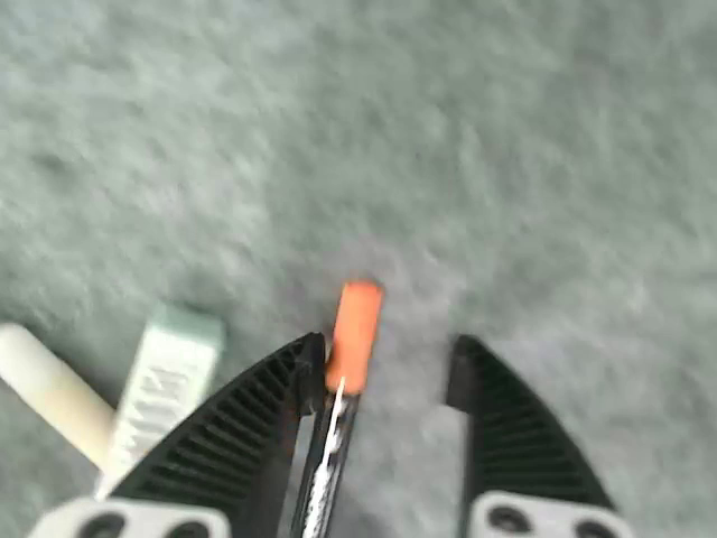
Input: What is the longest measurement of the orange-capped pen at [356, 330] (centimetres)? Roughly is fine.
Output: 3 centimetres.
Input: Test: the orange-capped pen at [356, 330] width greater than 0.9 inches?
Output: No.
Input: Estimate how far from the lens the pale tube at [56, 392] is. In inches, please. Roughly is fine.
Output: 5 inches.
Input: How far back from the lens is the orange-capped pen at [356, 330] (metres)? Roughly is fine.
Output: 0.12 metres.
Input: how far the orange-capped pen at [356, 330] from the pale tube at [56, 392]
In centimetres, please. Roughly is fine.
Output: 8 centimetres.
